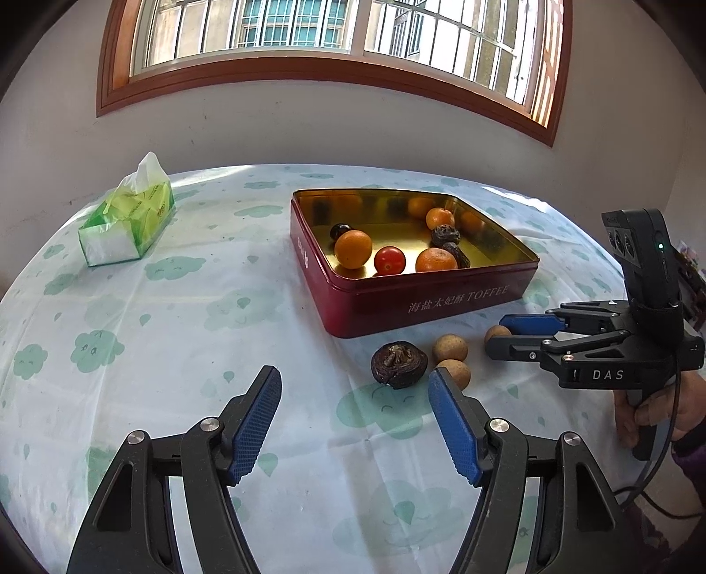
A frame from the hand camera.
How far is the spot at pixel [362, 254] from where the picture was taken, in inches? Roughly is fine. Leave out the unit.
10
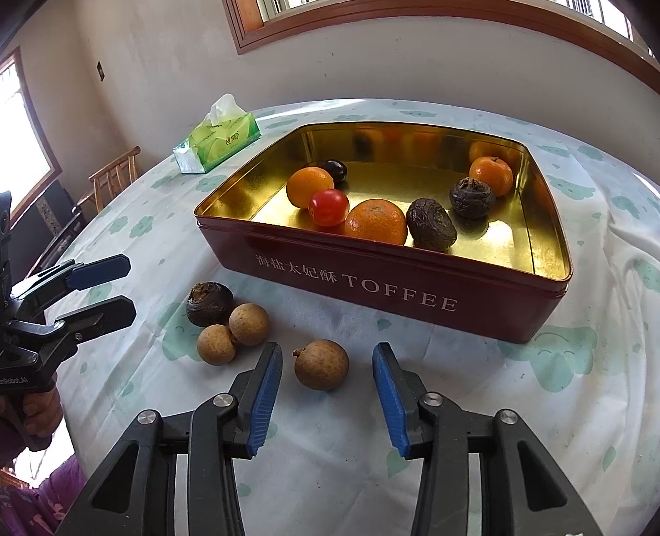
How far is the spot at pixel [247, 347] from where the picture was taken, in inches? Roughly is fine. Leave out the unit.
6
